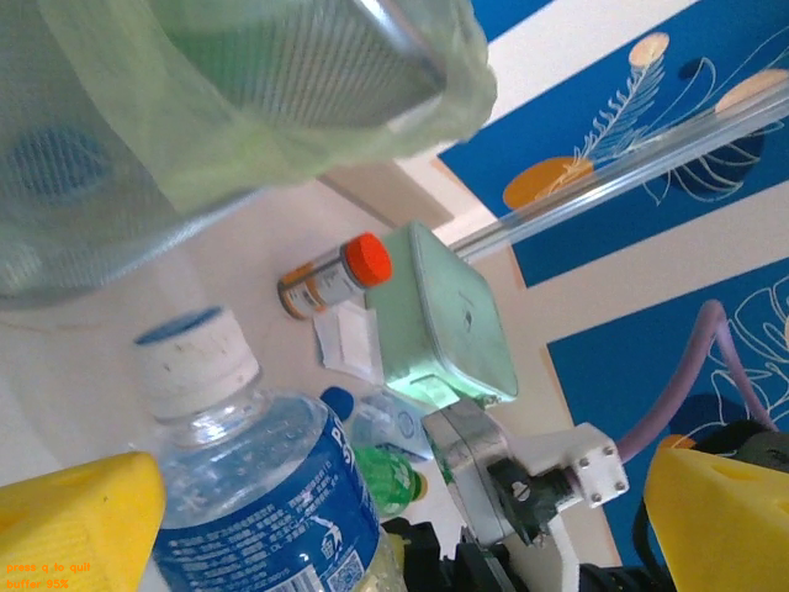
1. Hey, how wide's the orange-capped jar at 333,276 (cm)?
5.0 cm.
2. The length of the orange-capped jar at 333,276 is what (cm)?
12.0 cm.
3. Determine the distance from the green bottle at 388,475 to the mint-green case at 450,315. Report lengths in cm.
25.8 cm.
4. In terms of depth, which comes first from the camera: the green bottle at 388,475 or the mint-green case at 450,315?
The green bottle.
